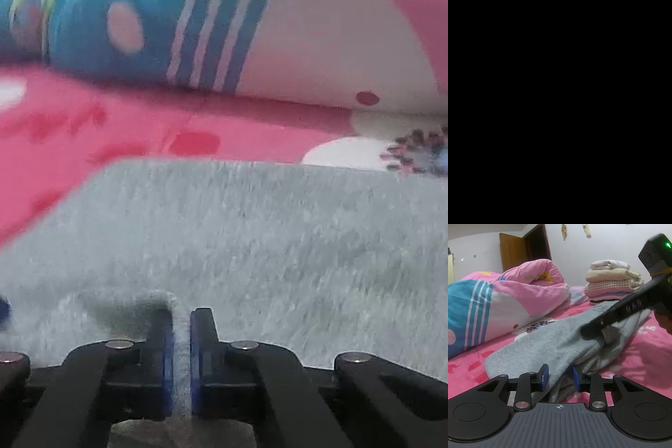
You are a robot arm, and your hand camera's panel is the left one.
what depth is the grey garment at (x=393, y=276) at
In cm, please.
23.8 cm.

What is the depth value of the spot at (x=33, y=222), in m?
0.319 m.

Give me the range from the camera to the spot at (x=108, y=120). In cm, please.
52.8 cm.

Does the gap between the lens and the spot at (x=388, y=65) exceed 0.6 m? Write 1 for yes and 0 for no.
0

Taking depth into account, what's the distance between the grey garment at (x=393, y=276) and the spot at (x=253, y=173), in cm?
12.7 cm.

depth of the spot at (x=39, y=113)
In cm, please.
56.9 cm.

